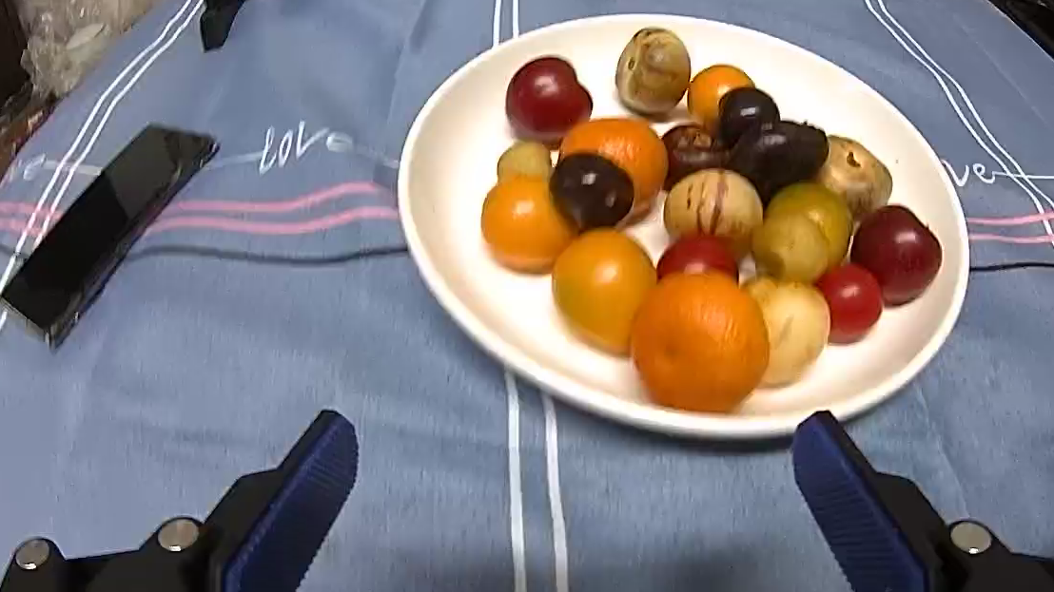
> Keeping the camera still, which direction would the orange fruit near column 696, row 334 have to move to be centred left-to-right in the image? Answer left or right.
Left.
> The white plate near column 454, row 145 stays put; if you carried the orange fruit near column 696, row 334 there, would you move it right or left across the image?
Left.
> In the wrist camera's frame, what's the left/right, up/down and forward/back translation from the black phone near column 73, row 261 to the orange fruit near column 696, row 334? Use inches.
Right 11.9 inches, then down 0.7 inches, then back 2.5 inches.
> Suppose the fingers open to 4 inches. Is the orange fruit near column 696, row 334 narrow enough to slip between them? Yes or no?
Yes.
